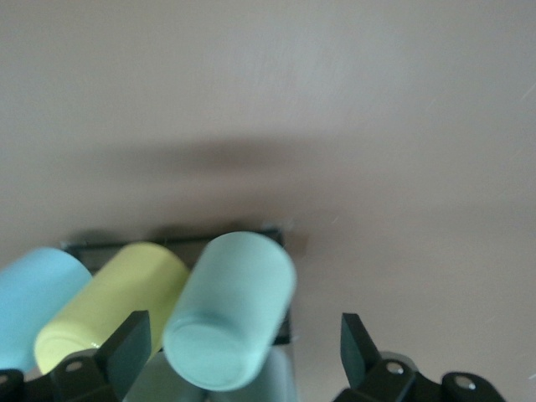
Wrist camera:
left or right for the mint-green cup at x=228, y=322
That's left.
